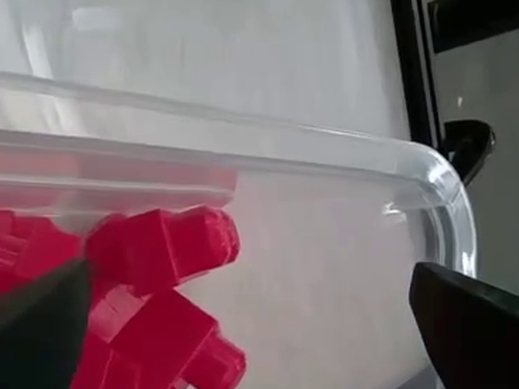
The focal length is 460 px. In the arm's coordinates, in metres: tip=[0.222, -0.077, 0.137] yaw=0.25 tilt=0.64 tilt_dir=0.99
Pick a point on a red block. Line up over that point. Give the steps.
Red block: at (157, 248)
Spot straight below the gripper: (124, 262)
Offset right in the picture ≈ 0.011 m
Offset up in the picture ≈ 0.006 m
Picture right, in the arm's axes = (cos(yaw), sin(yaw)) = (cos(0.25), sin(0.25)) = (0.969, 0.247)
Picture up, in the arm's axes = (-sin(yaw), cos(yaw)) = (-0.247, 0.969)
Move = offset right * picture right + offset up * picture up = 0.011 * (0.969, 0.247) + 0.006 * (-0.247, 0.969) = (0.009, 0.009) m
New position = tip + move = (0.222, -0.077) + (0.009, 0.009) = (0.231, -0.068) m
Distance to move = sqrt(0.009^2 + 0.009^2) = 0.013 m
Already lined up (within 0.02 m)? 0.013 < 0.02, so yes
